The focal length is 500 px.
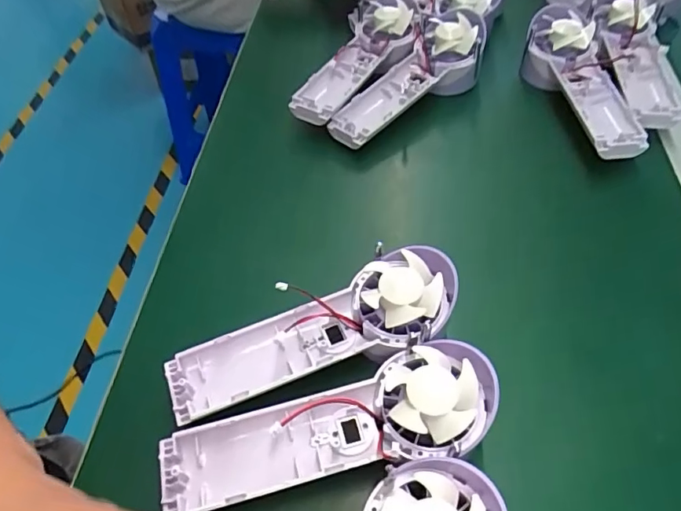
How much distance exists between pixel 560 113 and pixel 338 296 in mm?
284

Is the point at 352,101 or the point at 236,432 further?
the point at 352,101

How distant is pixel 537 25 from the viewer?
475 millimetres

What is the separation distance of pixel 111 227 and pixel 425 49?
149.5 cm

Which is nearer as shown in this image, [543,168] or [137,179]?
[543,168]

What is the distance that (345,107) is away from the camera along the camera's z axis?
44.2cm

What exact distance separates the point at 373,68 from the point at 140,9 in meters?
1.120

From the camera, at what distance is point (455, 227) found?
54.9cm

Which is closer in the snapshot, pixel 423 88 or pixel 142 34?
pixel 423 88

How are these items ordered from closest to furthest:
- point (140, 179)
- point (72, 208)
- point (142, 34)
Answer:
point (142, 34)
point (140, 179)
point (72, 208)

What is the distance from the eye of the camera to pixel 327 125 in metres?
0.434

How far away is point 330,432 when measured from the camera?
0.274 metres

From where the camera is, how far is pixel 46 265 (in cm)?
184.8

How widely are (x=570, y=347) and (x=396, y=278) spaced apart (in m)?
0.339

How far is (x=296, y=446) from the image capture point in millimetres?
271

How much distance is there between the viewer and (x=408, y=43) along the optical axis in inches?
19.23

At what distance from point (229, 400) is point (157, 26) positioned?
1063 mm

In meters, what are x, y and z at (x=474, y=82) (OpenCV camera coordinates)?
(0.128, -0.164, 0.482)

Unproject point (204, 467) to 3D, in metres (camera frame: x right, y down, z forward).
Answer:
(-0.072, 0.112, 0.266)

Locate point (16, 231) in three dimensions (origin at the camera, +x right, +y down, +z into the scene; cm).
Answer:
(-120.7, -8.9, 188.6)

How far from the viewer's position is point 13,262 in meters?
1.867

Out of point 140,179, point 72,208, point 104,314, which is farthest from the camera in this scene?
point 72,208

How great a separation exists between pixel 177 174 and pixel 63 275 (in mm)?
752
